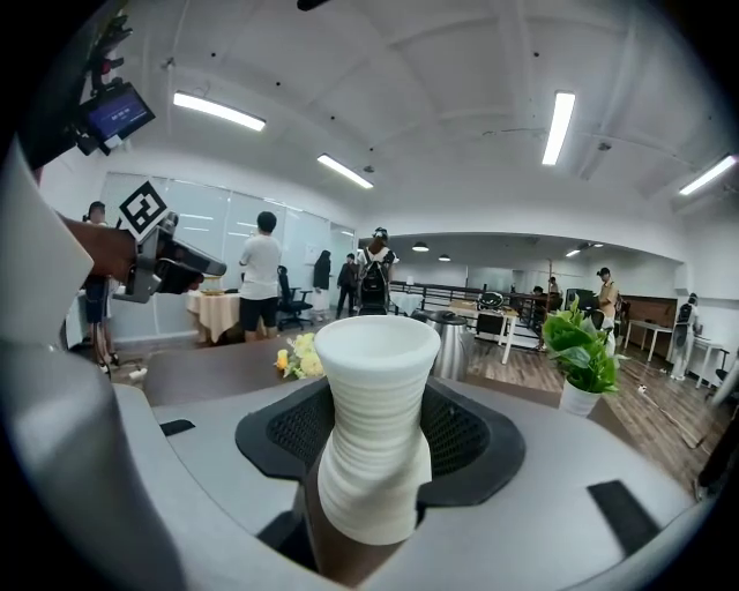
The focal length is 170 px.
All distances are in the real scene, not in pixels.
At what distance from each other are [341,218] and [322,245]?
88.4 cm

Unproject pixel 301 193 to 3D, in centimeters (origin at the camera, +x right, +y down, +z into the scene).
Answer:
(-160.2, -215.8, 320.3)

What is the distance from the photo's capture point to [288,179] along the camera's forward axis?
290.3cm

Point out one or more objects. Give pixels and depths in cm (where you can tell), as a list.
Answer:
- potted plant (577,345)
- white ribbed vase (373,427): 7.2 cm

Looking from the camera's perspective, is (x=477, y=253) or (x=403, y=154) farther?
(x=477, y=253)

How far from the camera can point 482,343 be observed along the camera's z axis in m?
2.862

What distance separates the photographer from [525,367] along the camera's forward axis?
189.6cm

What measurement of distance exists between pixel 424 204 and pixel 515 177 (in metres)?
1.903

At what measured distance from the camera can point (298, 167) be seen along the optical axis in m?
2.963

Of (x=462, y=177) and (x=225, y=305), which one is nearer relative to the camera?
(x=225, y=305)

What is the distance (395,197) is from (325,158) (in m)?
2.019

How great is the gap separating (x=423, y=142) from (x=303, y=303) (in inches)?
148.01

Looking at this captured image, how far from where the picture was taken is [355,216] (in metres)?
4.407

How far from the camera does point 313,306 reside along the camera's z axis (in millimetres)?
3424

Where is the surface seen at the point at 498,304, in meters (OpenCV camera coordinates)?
(1.644, 0.116, 2.120)

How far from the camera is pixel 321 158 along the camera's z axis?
221.4 cm

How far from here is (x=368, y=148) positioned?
2.872 meters
